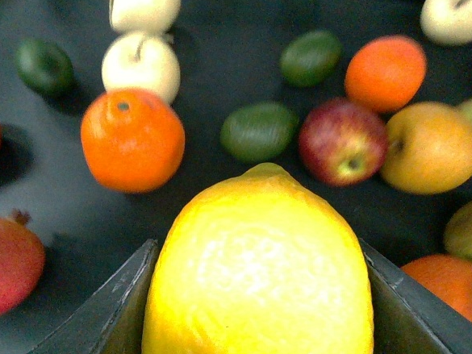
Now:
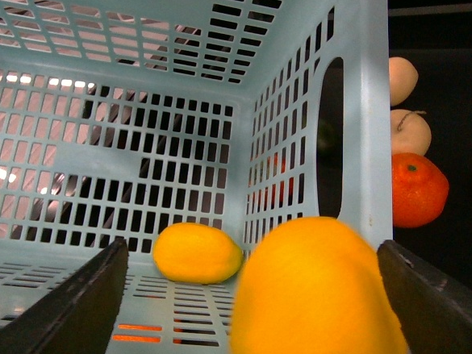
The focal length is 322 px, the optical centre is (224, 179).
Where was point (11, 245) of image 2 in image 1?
out of view
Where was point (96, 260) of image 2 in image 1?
on the gripper
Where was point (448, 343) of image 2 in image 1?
on the gripper
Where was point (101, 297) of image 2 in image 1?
on the gripper
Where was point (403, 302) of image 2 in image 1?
on the gripper
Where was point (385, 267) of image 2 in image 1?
on the gripper
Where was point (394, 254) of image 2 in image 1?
on the gripper
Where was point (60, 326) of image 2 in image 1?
on the gripper
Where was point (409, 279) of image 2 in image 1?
on the gripper
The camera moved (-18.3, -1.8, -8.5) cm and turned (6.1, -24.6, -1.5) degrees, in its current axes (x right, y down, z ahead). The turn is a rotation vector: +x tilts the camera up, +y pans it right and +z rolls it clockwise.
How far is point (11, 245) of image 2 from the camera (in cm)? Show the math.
Same point in image 1: out of view, so can't triangulate
Depth ≈ 29.9 cm
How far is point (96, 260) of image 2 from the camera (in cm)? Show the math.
Same point in image 1: it moves with the camera, so can't triangulate
Depth ≈ 8.6 cm
